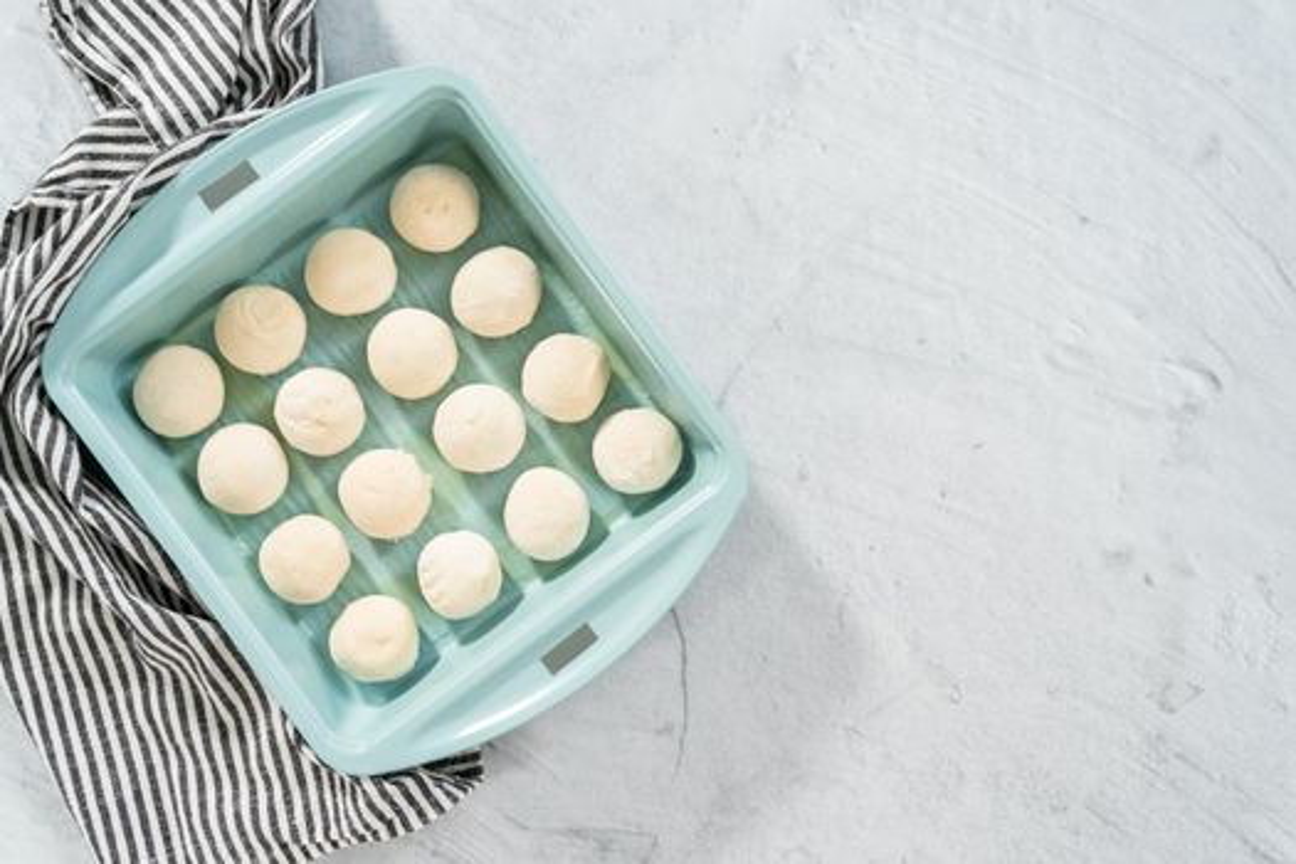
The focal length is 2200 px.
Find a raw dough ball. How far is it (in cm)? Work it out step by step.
Pixel: (178, 391)
Opposite edges: (146, 425), (208, 356)
Span in the image = sqrt((208 - 146)^2 + (425 - 356)^2) = 93 px
True span: about 5.3 cm
Depth = focal length * true span / span in the image = 2200 * 5.3 / 93 = 125.4 cm
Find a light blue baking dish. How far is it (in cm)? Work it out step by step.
Pixel: (272, 243)
Opposite edges: (208, 154), (573, 687)
Span in the image = sqrt((573 - 208)^2 + (687 - 154)^2) = 646 px
True span: about 36.3 cm
Depth = focal length * true span / span in the image = 2200 * 36.3 / 646 = 123.6 cm
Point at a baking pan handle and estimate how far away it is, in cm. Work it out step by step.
Pixel: (564, 652)
Opposite edges: (366, 771), (736, 504)
Span in the image = sqrt((736 - 366)^2 + (771 - 504)^2) = 456 px
True span: about 25.7 cm
Depth = focal length * true span / span in the image = 2200 * 25.7 / 456 = 124.0 cm
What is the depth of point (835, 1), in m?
1.327
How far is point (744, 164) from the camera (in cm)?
132.5
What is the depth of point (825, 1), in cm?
132.7
